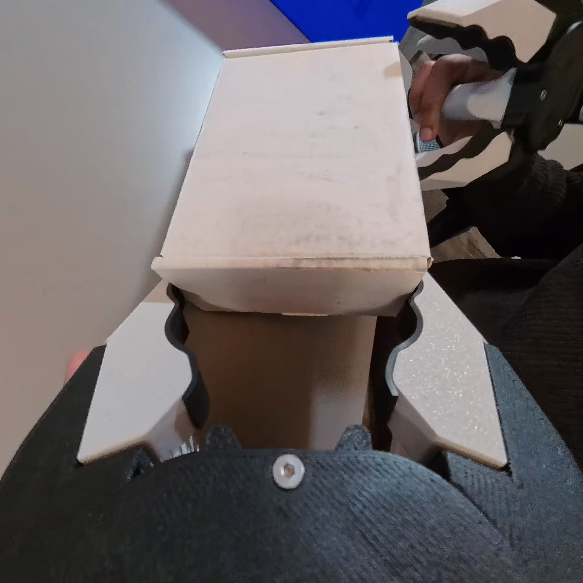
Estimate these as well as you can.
Measure how far the spot at pixel (433,139) and the dark sleeve near (522,209) are from each other.
1) 22cm
2) 13cm
=> 1
Measure how far the closed mailer box near (298,168) and the spot at pixel (265,342) are from each other.
1) 10cm
2) 19cm
3) 34cm
4) 63cm
=> 1
Measure how far the spot at pixel (83,482) and the spot at pixel (398,184) are from each other.
1) 26cm
2) 13cm
3) 18cm
=> 2
Measure how far the spot at pixel (314,431) and the spot at pixel (323,86) are from each other.
1) 20cm
2) 34cm
3) 12cm
=> 1
The closed mailer box near (298,168): less than 20cm from camera?
1) Yes
2) No
=> 1
How far is the dark sleeve near (522,209) from where the picture was taken?
1) 17cm
2) 36cm
=> 2
Could you estimate how far the spot at pixel (433,139) is from the camera?
1) 137cm
2) 77cm
3) 24cm
4) 43cm
=> 3
